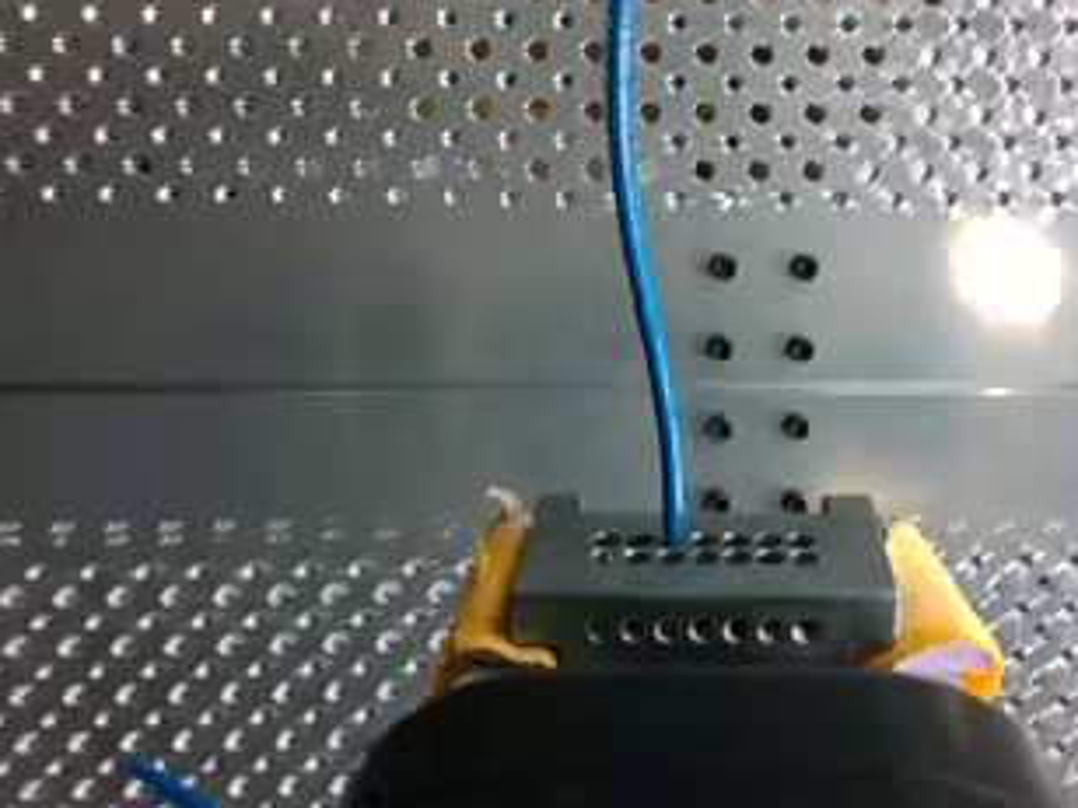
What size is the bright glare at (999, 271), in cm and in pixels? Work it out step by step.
Physical size: about 4.1 cm
Edges: (953, 271), (1062, 271)
Size in the image = 1062 - 953 = 109 px
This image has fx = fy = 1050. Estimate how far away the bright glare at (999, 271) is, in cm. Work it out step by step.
Depth = focal length * physical size / size in the image = 1050 * 4.1 / 109 = 39.5 cm
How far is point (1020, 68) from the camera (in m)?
0.381
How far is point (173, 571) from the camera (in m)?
0.401
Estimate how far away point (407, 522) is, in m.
0.403
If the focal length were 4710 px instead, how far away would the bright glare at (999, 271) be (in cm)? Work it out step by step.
Depth = focal length * physical size / size in the image = 4710 * 4.1 / 109 = 177.2 cm
